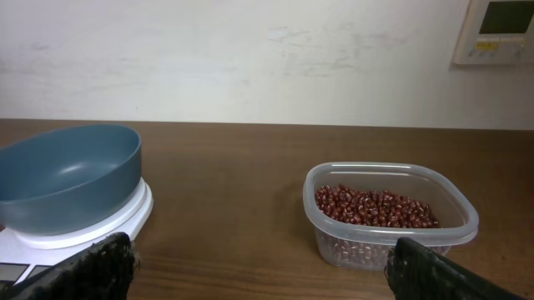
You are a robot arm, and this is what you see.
If the robot shifts sideways to the camera's right, does it go toward or away from the scale @ (32, 252)?
away from

If x were measured leftward from the right edge, which of the scale @ (32, 252) and the image centre would have the higher x, the centre or the object?
the object

Would the bowl @ (71, 167) get closer to the centre if the camera's view shifted right?
no

